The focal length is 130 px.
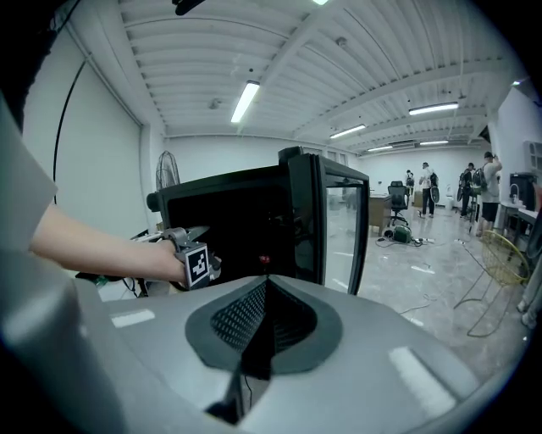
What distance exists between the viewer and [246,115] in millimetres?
2716

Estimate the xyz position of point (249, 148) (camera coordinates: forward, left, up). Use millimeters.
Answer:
(3743, 604, 2052)

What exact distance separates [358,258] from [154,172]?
344.5 centimetres

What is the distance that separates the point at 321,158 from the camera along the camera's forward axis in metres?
0.154

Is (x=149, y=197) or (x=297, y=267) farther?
(x=149, y=197)

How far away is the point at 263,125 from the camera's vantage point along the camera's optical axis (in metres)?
3.496

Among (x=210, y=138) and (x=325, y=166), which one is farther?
(x=210, y=138)

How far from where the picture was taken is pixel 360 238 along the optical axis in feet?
1.385

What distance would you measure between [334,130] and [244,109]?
3400 mm

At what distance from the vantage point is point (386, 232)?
81.59 inches

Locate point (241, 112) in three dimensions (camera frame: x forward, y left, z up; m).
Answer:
(2.126, 0.533, 2.022)

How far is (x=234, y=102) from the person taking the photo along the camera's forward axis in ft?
7.414

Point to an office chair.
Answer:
[398,203]

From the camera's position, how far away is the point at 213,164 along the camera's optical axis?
11.143 ft

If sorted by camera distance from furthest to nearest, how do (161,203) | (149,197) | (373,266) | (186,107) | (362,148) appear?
(362,148), (186,107), (373,266), (149,197), (161,203)

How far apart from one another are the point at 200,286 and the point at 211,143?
408.6 centimetres

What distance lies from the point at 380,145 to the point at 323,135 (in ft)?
8.879

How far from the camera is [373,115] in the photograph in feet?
8.354
